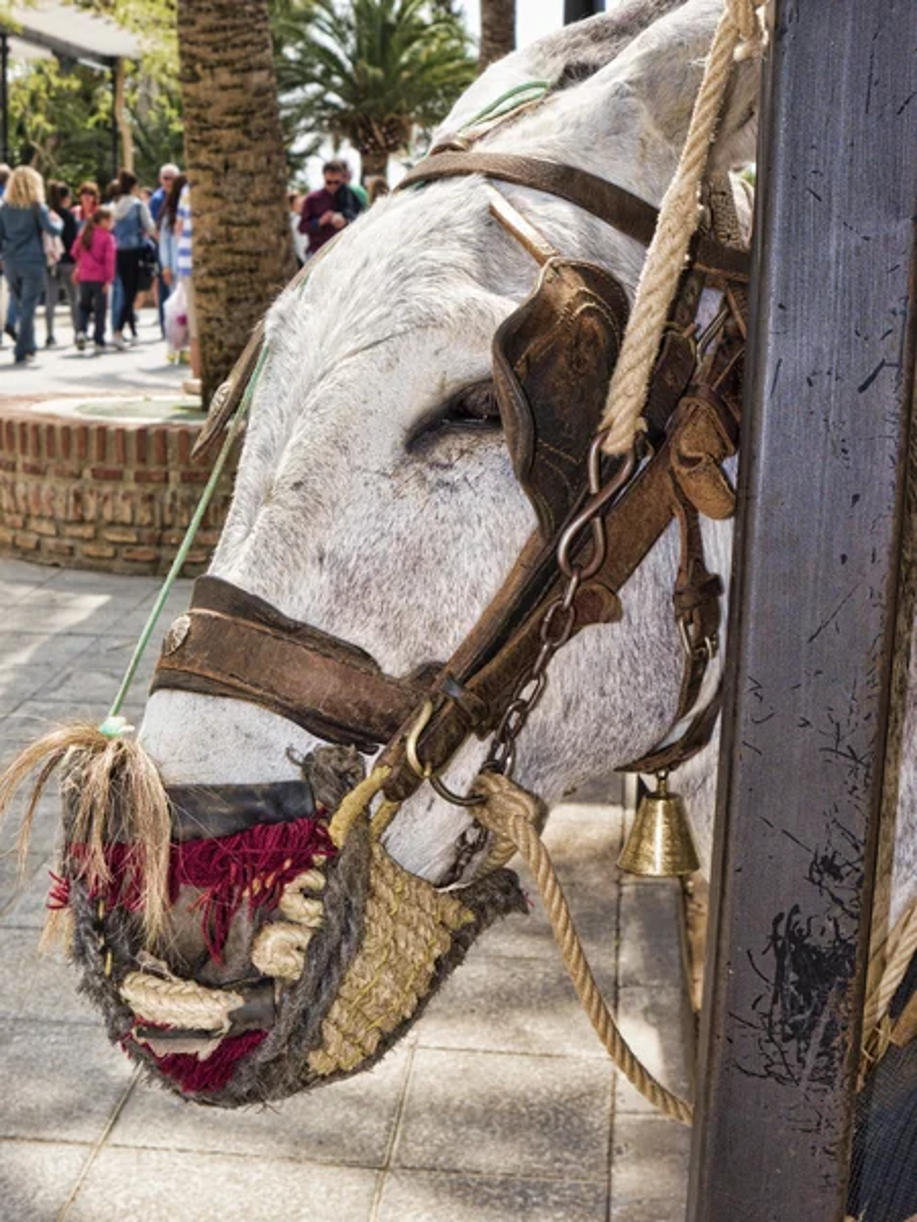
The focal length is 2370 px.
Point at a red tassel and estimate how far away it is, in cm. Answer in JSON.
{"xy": [219, 872], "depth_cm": 133.1}
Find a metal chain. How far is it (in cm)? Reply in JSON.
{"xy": [561, 607], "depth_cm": 132.9}
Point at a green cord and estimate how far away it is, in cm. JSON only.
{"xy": [182, 552], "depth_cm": 149.6}
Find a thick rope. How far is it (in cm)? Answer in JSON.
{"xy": [532, 850], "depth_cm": 135.8}
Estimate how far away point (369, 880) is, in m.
1.36
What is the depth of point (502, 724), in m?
1.36
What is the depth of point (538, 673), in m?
1.35
